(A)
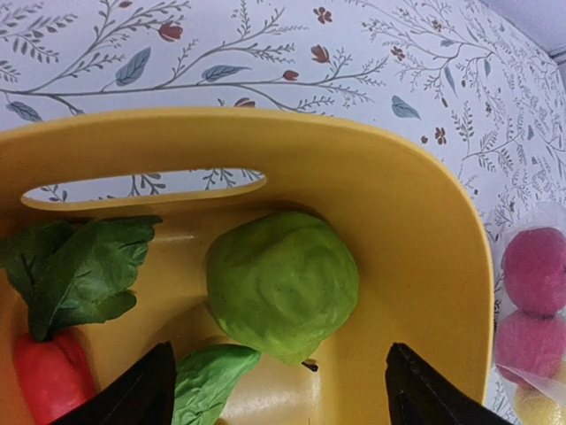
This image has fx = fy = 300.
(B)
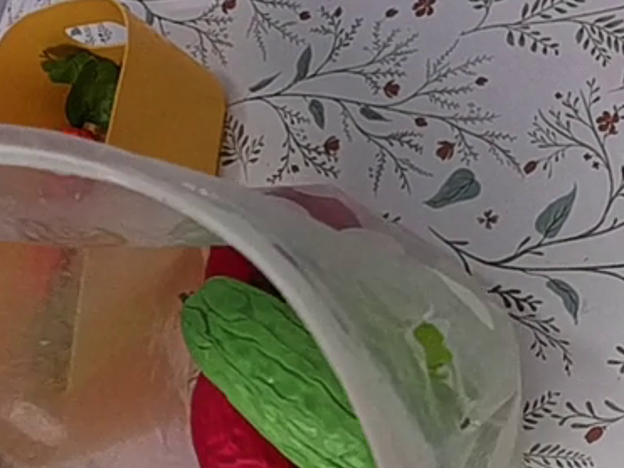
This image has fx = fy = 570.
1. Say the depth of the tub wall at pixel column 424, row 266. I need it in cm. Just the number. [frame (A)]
10.3
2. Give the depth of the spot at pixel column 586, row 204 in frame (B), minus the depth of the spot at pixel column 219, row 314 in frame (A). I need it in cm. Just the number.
16.2
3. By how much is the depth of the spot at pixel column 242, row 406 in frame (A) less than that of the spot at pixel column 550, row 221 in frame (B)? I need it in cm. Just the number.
12.7
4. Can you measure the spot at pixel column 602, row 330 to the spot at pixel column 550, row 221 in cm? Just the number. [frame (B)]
6.6
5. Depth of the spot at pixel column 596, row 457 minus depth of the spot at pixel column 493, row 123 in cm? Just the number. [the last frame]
-5.0
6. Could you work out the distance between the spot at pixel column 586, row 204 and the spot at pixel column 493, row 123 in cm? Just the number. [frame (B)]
7.2
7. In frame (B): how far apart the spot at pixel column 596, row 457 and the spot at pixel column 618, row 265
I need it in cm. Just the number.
10.5
